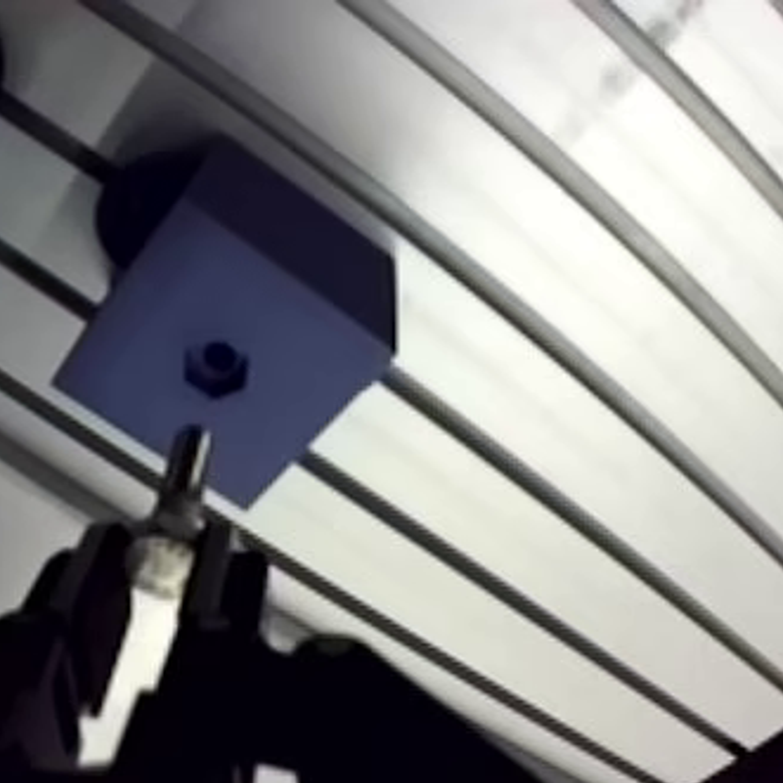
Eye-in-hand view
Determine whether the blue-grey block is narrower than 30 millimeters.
no
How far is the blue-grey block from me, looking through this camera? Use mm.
243
